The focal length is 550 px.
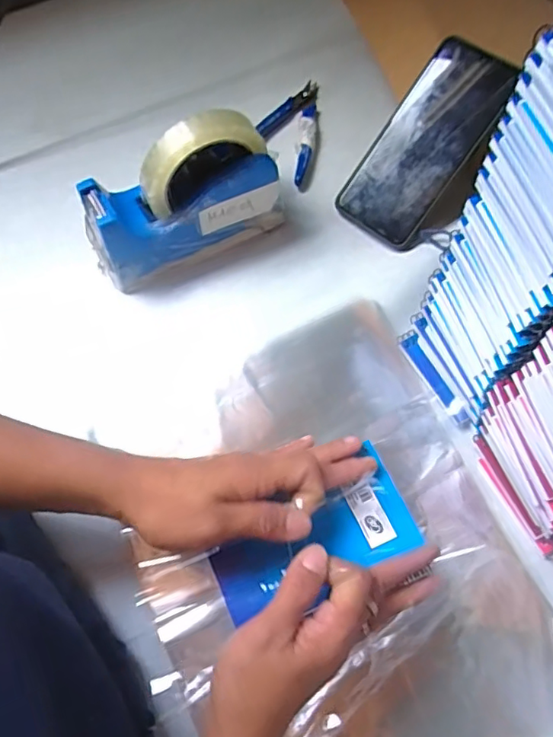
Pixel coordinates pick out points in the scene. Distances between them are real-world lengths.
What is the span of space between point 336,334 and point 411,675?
255mm

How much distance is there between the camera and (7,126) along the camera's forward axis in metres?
0.541

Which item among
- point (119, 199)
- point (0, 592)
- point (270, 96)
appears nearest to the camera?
point (0, 592)

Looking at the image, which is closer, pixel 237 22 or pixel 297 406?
pixel 297 406

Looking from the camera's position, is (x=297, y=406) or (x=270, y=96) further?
(x=270, y=96)

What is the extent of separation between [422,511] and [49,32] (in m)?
0.604

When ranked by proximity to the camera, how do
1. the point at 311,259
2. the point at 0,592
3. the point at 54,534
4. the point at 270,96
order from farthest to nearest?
the point at 270,96 > the point at 311,259 > the point at 54,534 > the point at 0,592

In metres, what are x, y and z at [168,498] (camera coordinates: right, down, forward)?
(-0.061, 0.074, 0.312)

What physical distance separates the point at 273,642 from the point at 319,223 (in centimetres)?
35.5

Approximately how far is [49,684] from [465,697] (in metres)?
0.279

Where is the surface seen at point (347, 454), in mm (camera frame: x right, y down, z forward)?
(47, 57, 364)

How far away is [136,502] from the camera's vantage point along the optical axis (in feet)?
1.028

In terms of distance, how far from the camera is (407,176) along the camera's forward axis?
1.578 feet

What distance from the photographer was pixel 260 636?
0.289 meters

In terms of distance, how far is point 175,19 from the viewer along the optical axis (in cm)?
57.4

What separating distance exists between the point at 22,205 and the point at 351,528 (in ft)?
1.369

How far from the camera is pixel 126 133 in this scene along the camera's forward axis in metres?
0.538

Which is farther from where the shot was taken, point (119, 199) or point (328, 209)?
point (328, 209)

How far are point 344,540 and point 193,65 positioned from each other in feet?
1.574

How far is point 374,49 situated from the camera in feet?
1.799

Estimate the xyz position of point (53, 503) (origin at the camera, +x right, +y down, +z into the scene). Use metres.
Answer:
(-0.130, 0.079, 0.320)

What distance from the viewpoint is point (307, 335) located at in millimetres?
453

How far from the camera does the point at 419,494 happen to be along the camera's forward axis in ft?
1.431
